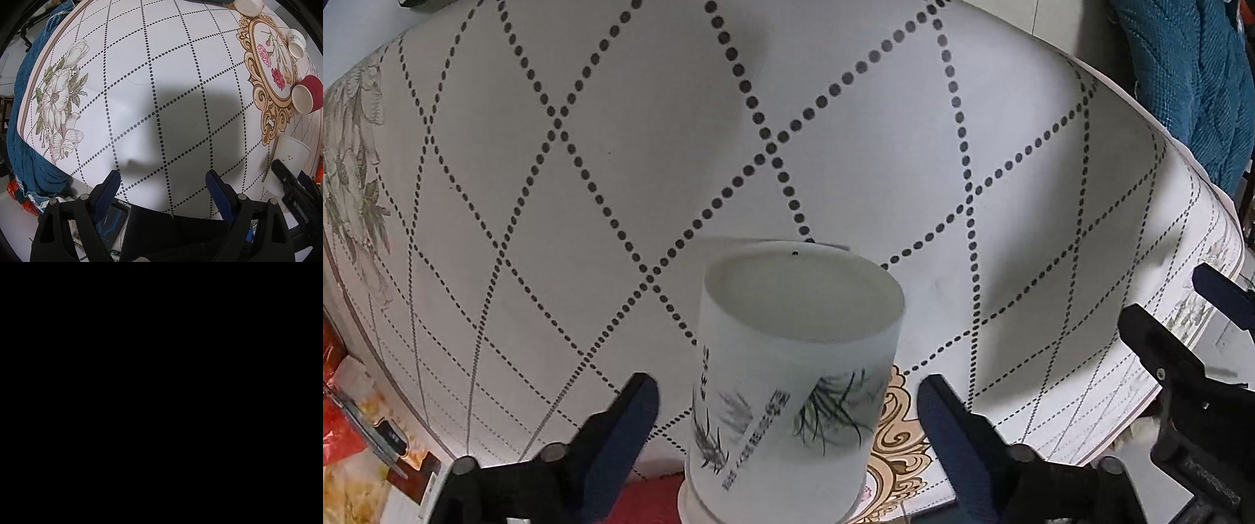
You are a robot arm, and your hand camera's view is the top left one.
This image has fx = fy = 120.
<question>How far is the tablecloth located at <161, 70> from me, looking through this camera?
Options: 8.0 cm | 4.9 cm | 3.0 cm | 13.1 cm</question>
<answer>13.1 cm</answer>
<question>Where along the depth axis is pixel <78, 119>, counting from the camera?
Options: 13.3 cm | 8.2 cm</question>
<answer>13.3 cm</answer>
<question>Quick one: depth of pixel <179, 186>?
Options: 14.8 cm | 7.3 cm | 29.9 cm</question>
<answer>14.8 cm</answer>
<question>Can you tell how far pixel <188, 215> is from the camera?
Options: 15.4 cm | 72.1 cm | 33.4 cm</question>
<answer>15.4 cm</answer>
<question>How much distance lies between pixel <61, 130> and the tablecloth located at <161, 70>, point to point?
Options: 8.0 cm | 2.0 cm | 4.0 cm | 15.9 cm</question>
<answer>15.9 cm</answer>
